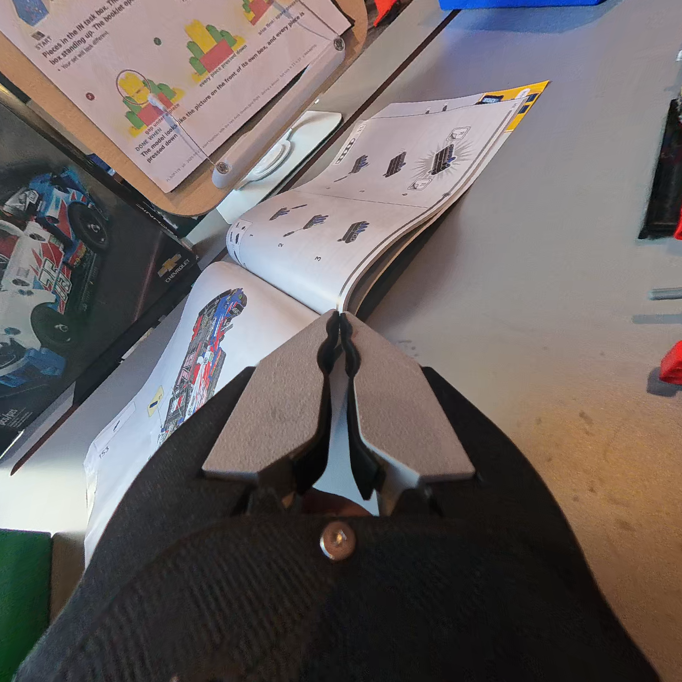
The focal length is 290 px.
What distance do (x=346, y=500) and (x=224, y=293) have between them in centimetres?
19.3

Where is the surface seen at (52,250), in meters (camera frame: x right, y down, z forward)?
(-0.340, -0.107, 0.337)

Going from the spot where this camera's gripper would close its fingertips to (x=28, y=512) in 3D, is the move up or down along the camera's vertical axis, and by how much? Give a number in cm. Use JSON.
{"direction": "down", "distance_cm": 20.3}

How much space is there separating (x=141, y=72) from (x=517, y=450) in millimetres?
438

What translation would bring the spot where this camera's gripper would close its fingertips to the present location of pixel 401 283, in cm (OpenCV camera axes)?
(4.4, -2.7, 5.6)

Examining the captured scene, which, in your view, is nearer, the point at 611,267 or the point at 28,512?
the point at 611,267

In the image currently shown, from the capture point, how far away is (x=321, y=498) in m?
0.16

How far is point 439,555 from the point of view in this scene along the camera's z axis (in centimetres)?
4.8

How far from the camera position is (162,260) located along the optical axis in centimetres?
39.6

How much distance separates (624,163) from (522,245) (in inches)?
2.81

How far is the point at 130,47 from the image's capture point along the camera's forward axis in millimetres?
280

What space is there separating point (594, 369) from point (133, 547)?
0.561ft

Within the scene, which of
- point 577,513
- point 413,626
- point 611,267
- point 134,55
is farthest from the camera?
point 134,55

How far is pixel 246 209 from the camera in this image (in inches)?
16.31

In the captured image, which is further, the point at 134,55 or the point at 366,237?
the point at 134,55

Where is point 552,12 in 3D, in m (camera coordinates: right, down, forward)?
(0.203, -0.315, 0.274)

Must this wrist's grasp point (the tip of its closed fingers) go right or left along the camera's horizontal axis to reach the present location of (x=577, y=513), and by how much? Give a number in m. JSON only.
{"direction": "right", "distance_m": 0.091}

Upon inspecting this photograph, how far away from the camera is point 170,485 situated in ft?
0.20

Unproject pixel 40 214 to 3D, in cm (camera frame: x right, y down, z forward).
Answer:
(-33.1, -13.9, 31.5)

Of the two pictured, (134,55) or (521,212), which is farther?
(134,55)

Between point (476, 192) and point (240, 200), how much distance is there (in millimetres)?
358

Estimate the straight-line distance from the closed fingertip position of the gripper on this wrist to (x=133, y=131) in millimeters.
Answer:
322

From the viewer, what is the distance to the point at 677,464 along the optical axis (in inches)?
4.05

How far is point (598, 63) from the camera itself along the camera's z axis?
0.21m

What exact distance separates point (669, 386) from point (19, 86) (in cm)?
51.9

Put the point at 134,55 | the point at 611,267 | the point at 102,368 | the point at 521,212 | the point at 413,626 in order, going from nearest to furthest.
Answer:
the point at 413,626 < the point at 611,267 < the point at 521,212 < the point at 134,55 < the point at 102,368

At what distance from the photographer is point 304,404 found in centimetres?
8.1
